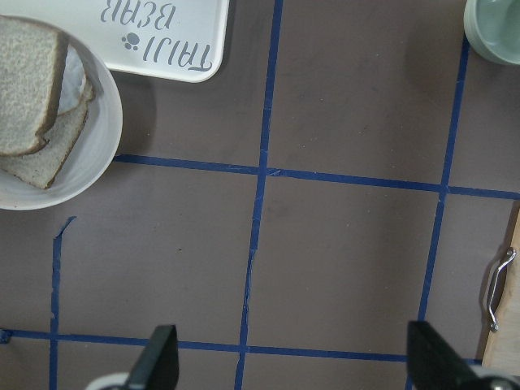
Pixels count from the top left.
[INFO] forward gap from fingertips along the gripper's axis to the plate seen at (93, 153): 29 centimeters.
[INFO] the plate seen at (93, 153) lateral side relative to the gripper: Left.
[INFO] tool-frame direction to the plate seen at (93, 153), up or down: Up.
